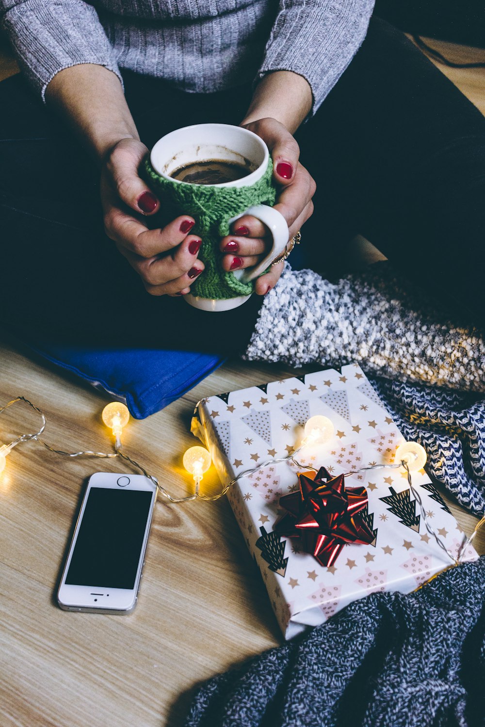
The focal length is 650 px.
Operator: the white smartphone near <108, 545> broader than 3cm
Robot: Yes
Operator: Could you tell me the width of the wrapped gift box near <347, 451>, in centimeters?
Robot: About 21cm, judging by the image.
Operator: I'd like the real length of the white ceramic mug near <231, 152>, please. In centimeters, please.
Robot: Estimated 13cm.
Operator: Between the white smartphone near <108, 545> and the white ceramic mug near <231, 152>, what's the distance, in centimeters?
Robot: Just about 32cm.
